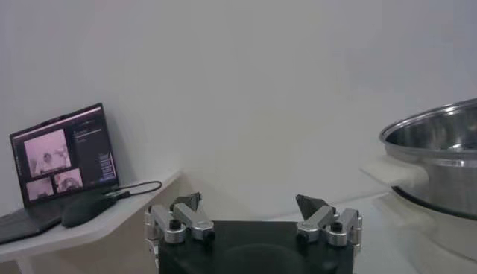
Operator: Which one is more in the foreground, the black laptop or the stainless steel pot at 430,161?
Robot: the stainless steel pot
